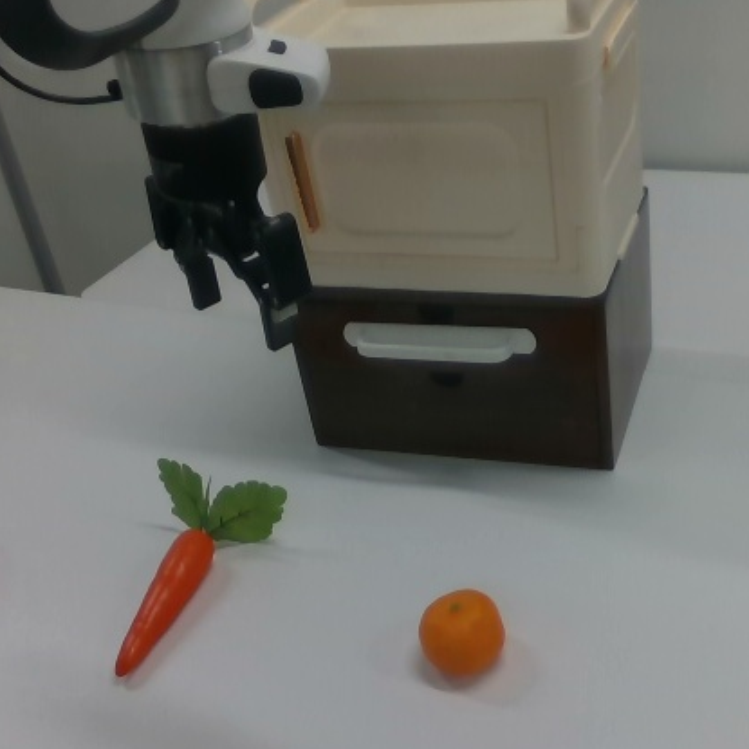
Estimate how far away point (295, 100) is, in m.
0.68
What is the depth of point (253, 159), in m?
0.72
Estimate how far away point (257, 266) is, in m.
0.75
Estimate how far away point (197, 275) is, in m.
0.82
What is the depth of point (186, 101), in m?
0.67
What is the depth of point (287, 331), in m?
0.77
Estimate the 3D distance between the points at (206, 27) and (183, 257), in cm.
19.7
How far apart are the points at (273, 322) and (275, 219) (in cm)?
8.0
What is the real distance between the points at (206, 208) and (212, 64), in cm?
11.4
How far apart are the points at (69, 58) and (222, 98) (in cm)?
10.4
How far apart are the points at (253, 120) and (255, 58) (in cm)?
5.5
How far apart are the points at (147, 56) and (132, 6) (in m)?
0.06
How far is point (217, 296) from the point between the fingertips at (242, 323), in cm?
4.5
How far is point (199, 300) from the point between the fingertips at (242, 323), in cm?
4.5
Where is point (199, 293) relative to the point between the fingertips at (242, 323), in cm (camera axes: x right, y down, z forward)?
-3.6, -2.4, 1.6
